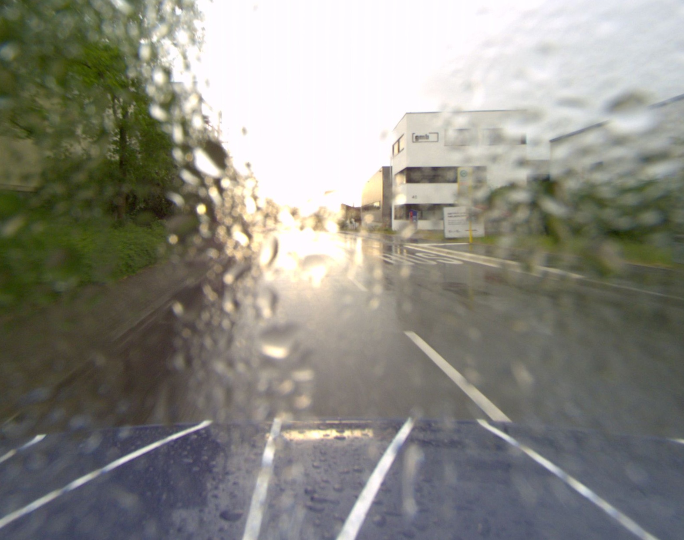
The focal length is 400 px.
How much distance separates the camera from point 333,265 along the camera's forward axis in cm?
1401

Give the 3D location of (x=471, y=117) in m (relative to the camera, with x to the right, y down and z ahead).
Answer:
(12.40, -15.15, 40.07)

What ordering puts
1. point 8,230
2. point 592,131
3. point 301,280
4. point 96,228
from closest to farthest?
1. point 8,230
2. point 301,280
3. point 96,228
4. point 592,131

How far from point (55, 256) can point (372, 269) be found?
29.2 ft

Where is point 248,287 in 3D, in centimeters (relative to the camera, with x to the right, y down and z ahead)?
(-232, 43, 947)

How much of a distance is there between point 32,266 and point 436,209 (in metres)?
38.6

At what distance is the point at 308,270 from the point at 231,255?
6.21m

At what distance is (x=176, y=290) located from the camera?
8276 mm

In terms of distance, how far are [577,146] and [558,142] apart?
6.45ft

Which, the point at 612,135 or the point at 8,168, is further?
the point at 612,135

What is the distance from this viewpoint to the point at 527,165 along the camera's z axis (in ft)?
134

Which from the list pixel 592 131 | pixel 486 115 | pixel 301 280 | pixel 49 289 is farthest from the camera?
pixel 486 115

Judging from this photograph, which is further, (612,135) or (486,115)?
(486,115)

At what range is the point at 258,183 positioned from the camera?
6556 cm

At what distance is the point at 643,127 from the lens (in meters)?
19.2

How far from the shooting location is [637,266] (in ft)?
38.9

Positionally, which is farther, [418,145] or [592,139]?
[418,145]

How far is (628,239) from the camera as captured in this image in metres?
15.9

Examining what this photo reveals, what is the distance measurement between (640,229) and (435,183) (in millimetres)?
27018

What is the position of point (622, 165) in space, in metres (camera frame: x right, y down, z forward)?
(12.89, -5.07, 20.54)

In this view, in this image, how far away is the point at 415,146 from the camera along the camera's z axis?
132 feet

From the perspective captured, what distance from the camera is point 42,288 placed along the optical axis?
6152mm

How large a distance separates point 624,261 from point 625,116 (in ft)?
37.3
